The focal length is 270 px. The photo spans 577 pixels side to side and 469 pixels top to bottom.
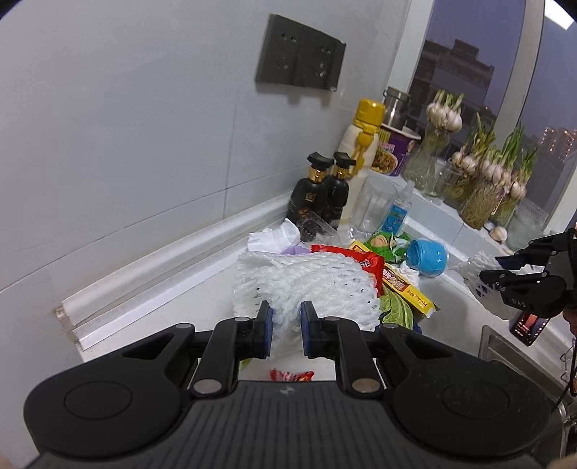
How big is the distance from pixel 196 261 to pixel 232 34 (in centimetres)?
27.8

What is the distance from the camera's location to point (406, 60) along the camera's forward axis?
17.43 inches

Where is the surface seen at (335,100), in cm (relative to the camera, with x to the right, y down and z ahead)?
(8.3, -24.1, 39.8)

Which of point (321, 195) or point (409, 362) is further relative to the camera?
point (321, 195)

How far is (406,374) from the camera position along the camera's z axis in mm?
63

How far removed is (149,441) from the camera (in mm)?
38

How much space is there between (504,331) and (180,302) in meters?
0.572

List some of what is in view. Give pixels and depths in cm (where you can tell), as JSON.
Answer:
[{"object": "large net", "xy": [303, 285]}, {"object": "counter", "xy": [202, 299], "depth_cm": 31.7}]

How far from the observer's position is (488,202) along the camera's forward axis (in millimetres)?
384

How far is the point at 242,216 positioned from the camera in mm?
378

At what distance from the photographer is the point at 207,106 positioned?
0.237 metres

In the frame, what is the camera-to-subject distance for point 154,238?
278 mm

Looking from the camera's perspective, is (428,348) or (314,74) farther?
(314,74)

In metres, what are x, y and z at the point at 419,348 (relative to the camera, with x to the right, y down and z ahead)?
(0.045, 0.036, 0.077)

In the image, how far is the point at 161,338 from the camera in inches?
3.18

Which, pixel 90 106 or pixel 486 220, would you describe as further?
pixel 486 220

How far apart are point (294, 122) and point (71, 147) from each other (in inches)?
11.59

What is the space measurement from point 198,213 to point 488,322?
1.759ft
